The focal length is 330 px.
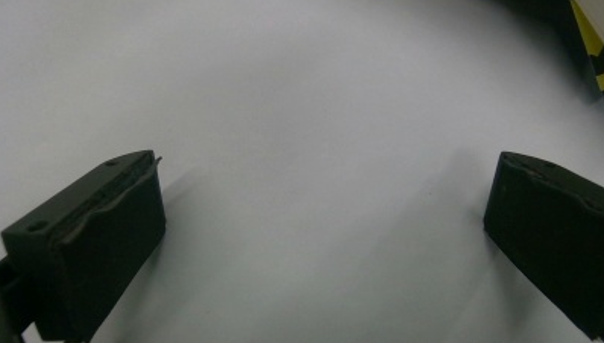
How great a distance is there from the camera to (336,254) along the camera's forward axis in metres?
0.093

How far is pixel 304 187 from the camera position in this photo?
10.0cm

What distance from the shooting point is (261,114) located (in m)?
0.110

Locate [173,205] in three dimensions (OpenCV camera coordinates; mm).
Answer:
(-38, 10, 98)

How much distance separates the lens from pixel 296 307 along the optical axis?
88mm

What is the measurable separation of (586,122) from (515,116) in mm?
24

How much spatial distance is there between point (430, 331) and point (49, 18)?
0.169 m

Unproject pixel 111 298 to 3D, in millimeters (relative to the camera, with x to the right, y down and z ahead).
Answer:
(-39, 26, 67)

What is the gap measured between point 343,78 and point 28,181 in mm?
106

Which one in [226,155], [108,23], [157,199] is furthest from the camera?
[108,23]

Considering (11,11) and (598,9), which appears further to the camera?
(11,11)

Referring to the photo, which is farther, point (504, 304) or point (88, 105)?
point (88, 105)

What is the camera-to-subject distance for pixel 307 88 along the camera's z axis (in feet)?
0.372

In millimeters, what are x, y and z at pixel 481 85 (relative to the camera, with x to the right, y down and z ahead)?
(63, -30, 115)

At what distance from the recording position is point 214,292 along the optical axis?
8.9cm

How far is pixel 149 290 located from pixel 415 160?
0.284 feet

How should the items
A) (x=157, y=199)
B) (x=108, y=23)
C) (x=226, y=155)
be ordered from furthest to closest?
(x=108, y=23) > (x=226, y=155) > (x=157, y=199)

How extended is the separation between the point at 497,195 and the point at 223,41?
0.102 meters

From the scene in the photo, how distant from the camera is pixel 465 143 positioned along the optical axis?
0.106 meters

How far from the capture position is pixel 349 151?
0.344ft

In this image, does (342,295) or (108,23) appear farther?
(108,23)

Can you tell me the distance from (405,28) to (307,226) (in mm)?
85

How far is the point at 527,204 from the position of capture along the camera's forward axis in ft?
0.239
